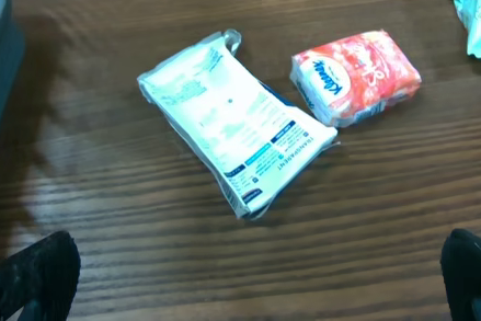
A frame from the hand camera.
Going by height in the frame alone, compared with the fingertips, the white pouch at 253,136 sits higher.
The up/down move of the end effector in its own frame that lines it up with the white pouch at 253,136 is 1 inch down.
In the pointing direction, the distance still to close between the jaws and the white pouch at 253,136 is 5 inches.
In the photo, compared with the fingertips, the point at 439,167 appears higher.
